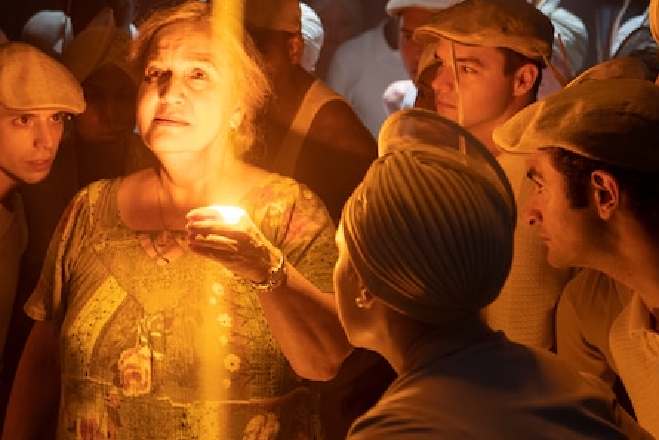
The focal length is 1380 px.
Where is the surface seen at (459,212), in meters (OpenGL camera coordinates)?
(0.21, 0.01, -2.24)

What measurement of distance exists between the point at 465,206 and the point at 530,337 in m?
1.81

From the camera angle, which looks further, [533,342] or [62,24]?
[62,24]

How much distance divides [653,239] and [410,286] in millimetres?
853

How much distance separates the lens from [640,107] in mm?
2851

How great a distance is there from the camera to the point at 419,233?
2.24m

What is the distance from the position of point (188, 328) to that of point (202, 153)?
0.47 meters

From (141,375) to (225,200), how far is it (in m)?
0.51

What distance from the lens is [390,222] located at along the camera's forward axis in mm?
2265

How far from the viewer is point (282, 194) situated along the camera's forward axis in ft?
12.0

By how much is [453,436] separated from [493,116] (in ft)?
7.64

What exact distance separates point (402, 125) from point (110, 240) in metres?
1.37

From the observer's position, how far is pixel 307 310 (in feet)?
11.1

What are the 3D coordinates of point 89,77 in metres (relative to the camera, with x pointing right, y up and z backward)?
(-0.88, 0.52, -5.01)

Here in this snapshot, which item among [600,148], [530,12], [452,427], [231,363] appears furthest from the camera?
[530,12]

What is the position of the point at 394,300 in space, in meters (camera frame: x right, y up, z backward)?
(0.11, -0.13, -2.29)

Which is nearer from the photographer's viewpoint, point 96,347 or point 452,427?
point 452,427

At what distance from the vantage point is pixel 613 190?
2891mm

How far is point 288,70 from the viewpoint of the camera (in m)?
4.88

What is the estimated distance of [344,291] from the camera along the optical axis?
2.51 metres

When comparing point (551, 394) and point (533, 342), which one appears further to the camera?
point (533, 342)

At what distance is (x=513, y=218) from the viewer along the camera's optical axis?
7.70 ft

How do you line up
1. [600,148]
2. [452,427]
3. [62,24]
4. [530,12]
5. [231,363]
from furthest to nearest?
[62,24] → [530,12] → [231,363] → [600,148] → [452,427]
